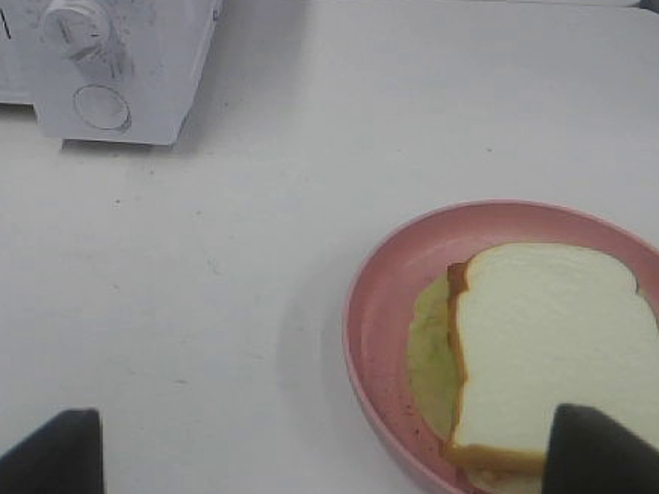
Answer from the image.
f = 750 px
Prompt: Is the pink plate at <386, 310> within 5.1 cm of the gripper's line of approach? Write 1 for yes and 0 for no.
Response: 0

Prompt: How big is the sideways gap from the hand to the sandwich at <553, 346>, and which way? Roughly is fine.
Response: 12 cm to the right

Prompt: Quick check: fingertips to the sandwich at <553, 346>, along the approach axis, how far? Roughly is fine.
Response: roughly 23 cm

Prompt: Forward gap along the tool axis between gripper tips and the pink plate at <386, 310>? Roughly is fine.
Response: roughly 30 cm

